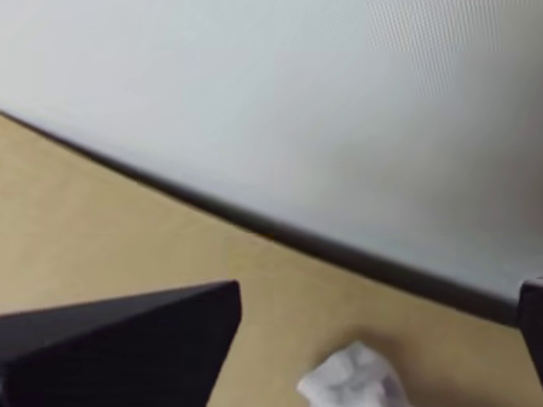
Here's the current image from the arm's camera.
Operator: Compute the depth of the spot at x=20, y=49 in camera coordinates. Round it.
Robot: Maybe 0.22 m.
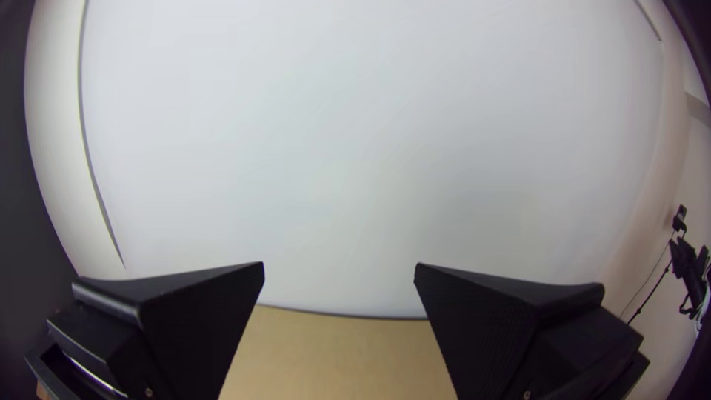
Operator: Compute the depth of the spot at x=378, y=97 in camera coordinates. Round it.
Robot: Maybe 0.40 m.
